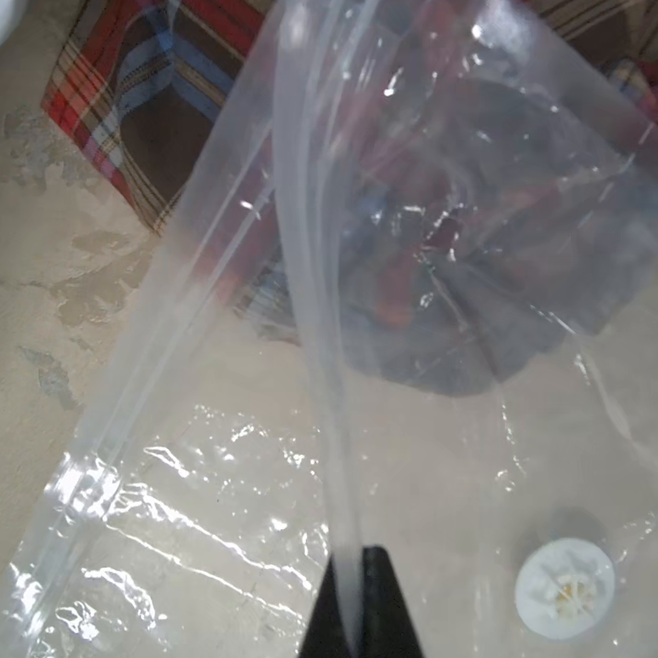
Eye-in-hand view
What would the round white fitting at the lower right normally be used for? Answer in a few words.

Probably letting air out

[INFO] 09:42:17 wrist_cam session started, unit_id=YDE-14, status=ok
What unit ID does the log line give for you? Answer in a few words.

YDE-14

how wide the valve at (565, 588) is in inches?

2.3 in.

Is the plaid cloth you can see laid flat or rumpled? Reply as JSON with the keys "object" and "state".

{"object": "plaid cloth", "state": "rumpled"}

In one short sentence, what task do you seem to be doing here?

I seem to be handling the edge of a clear plastic bag, perhaps to open or close it.

